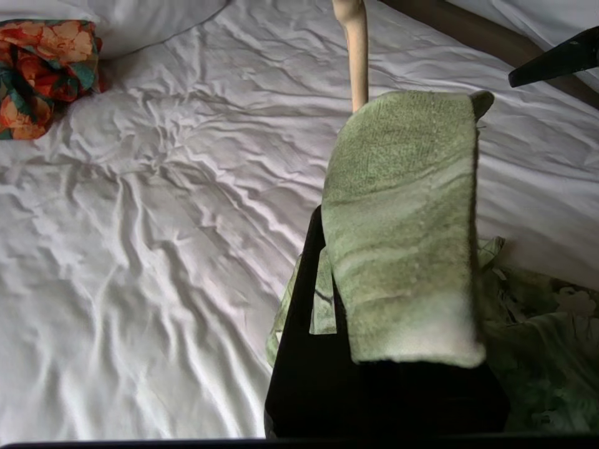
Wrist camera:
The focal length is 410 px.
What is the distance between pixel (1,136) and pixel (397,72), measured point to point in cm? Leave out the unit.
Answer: 73.6
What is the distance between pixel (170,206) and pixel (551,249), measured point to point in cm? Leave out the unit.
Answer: 52.8
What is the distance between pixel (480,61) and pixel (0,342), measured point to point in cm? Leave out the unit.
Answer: 85.4
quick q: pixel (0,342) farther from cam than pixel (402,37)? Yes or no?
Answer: no
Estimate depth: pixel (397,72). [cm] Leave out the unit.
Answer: 72.9
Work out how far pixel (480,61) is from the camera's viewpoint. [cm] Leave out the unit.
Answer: 72.7
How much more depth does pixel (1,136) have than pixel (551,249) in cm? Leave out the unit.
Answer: 27.7
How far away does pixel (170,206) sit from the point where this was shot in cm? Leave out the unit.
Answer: 61.4
